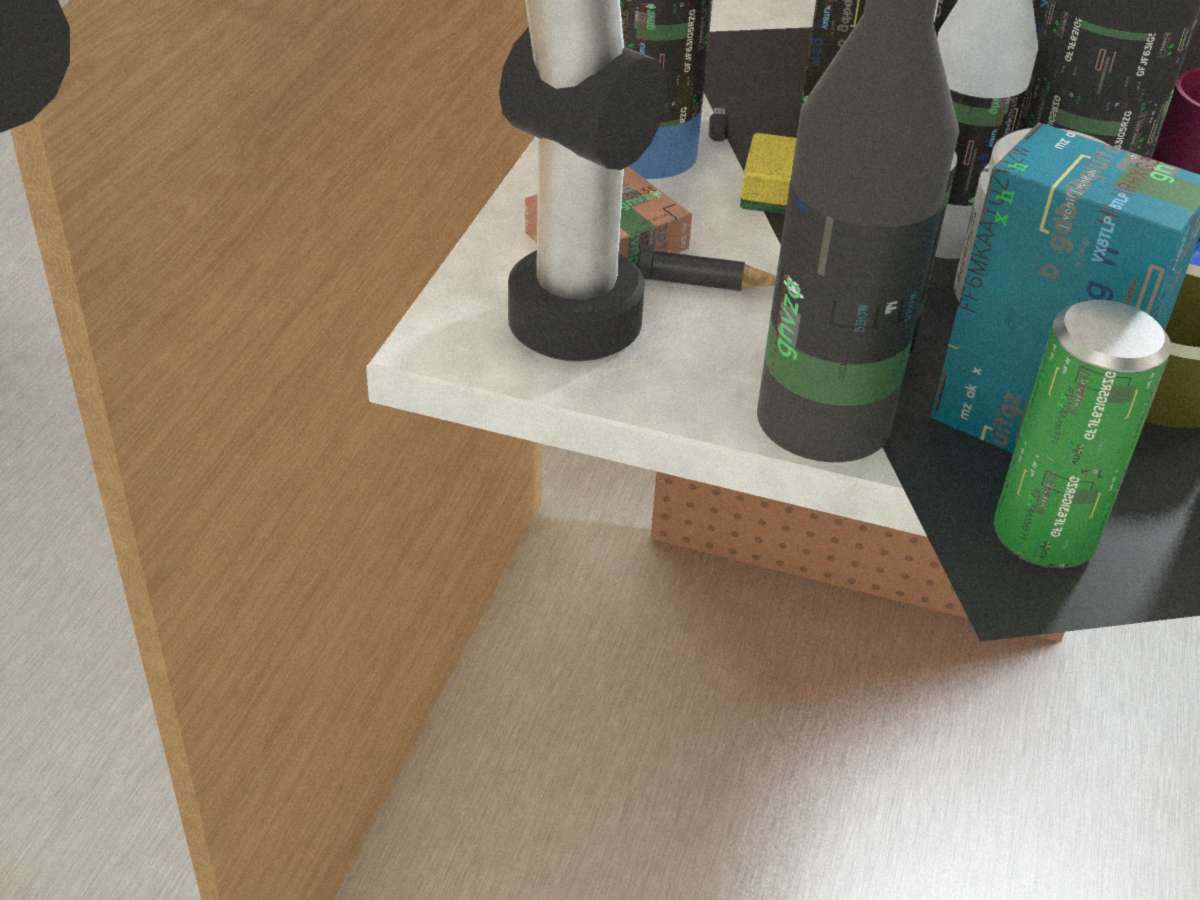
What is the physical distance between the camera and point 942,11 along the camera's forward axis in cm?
101.2

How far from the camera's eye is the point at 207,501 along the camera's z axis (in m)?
1.088

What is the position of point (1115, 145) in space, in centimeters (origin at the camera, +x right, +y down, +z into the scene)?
(32.2, -19.0, 91.0)

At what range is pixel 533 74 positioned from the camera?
29.92 inches

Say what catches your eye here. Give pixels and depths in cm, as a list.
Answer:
- can [1080, 431]: 67.7 cm
- plug [718, 125]: 105.1 cm

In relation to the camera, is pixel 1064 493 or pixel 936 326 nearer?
pixel 1064 493

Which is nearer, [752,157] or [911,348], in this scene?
[911,348]

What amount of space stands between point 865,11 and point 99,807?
1.381 m

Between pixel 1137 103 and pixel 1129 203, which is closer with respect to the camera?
pixel 1129 203

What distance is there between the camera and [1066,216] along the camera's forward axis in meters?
0.710

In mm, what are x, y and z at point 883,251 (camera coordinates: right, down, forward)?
(137, -96, 704)

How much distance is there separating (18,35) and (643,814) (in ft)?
4.370

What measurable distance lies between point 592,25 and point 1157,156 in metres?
0.481

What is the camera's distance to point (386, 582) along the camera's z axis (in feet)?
5.013

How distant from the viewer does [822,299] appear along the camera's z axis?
72.9 cm

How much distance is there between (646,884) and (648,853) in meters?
0.041

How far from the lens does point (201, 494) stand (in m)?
1.077

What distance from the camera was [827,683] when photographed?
1871 mm
